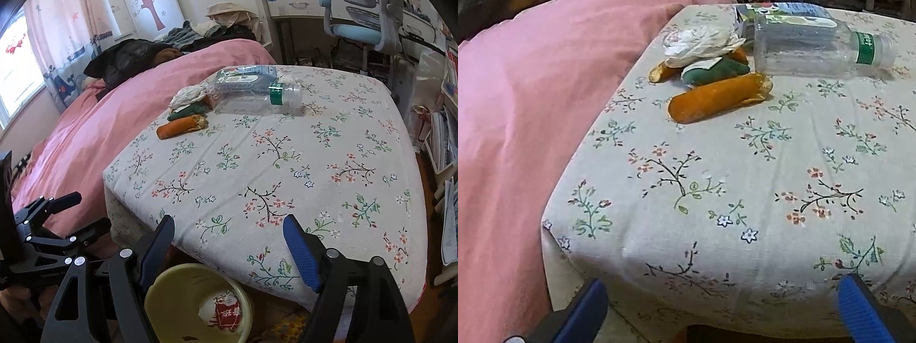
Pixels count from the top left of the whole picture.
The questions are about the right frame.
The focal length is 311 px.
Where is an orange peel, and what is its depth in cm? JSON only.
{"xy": [717, 97], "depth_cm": 25.3}
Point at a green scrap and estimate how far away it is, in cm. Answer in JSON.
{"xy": [717, 71], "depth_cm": 27.0}
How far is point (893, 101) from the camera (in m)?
0.27
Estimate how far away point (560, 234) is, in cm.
18.7
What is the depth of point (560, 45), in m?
0.32
